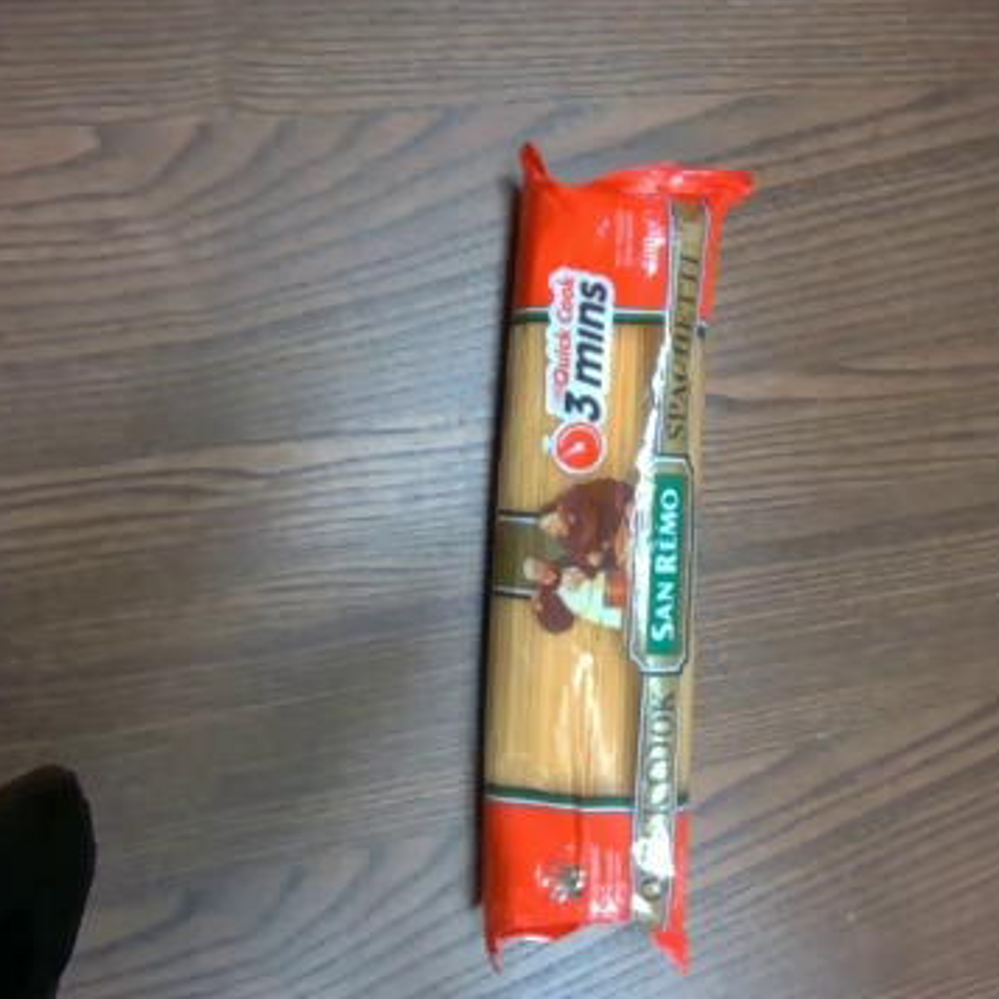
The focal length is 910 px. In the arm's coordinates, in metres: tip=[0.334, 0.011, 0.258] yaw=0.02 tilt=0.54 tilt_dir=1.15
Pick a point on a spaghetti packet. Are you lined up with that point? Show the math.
Spaghetti packet: at (589, 650)
Spot straight below the gripper: (380, 598)
Offset right in the image ~ 0.073 m
Offset up in the image ~ -0.016 m
Image right, in the arm's axes = (cos(yaw), sin(yaw)) = (cos(0.02), sin(0.02)) = (1.000, 0.020)
Image up, in the arm's axes = (-sin(yaw), cos(yaw)) = (-0.020, 1.000)
Move = offset right * image right + offset up * image up = 0.073 * (1.000, 0.020) + (-0.016) * (-0.020, 1.000) = (0.073, -0.015) m
Target = tip + move = (0.334, 0.011) + (0.073, -0.015) = (0.407, -0.004) m
Length of the move = sqrt(0.073**2 + (-0.015)**2) = 0.075 m
Lined up (within 0.02 m)? 0.075 >= 0.02, so no
